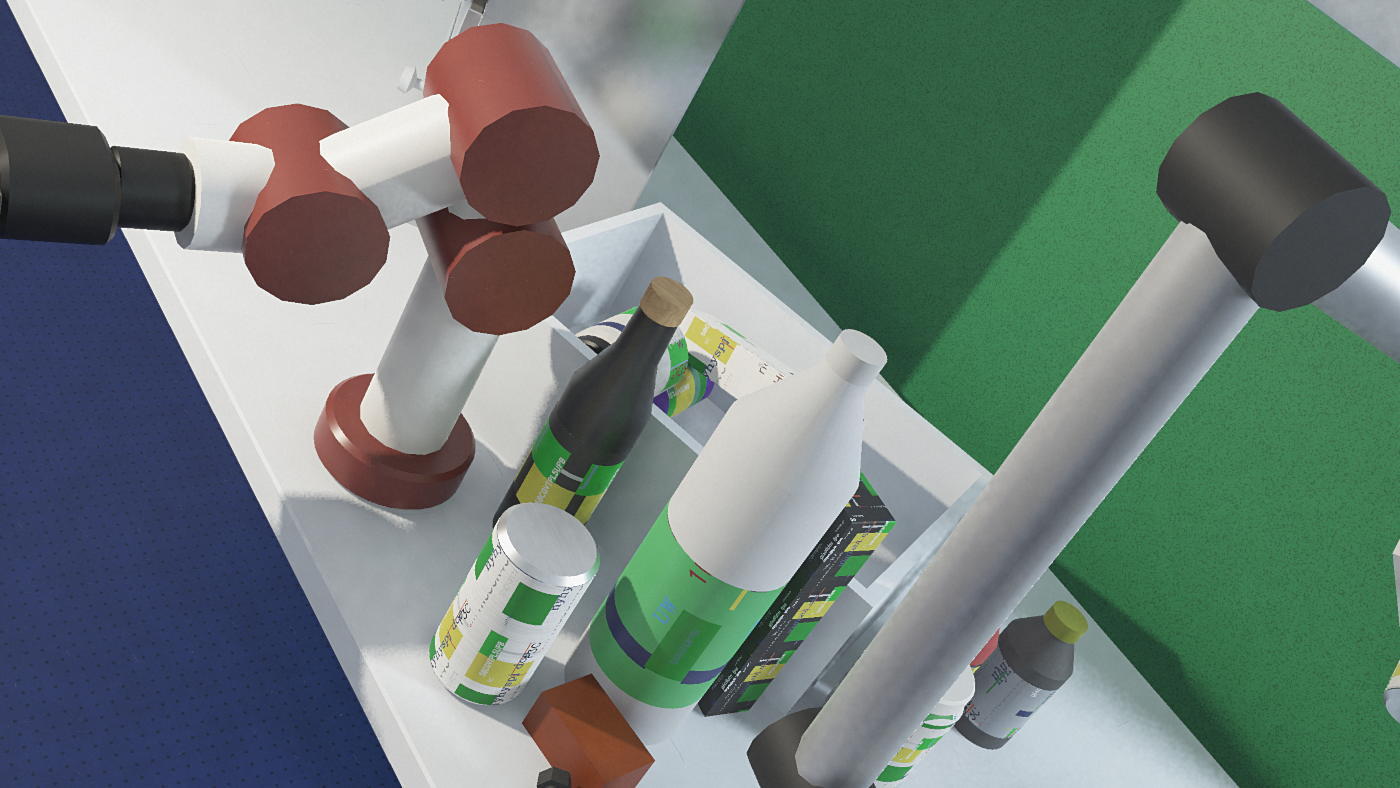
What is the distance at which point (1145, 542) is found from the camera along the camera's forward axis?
130.7 centimetres

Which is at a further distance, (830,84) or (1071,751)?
(830,84)

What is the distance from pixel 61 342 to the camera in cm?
208.9

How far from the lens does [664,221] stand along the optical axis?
3.939 feet

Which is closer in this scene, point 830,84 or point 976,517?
point 976,517

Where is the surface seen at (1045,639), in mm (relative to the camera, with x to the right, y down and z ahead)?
(254, 181, 1003)

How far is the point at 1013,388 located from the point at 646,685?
26.99 inches

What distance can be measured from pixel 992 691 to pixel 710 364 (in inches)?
13.13

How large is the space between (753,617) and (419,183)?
1.070 feet

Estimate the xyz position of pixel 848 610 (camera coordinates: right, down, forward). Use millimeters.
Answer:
(100, 146, 919)

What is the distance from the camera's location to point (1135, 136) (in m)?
1.294

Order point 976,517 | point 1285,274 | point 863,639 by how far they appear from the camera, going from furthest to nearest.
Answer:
point 863,639 → point 976,517 → point 1285,274

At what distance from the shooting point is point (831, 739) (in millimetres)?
710

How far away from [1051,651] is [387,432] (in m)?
0.504

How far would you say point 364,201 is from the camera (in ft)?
2.578

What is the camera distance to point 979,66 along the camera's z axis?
4.642 ft

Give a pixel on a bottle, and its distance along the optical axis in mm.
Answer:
(601,411), 889 mm

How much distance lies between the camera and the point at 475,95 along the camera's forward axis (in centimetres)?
77.5
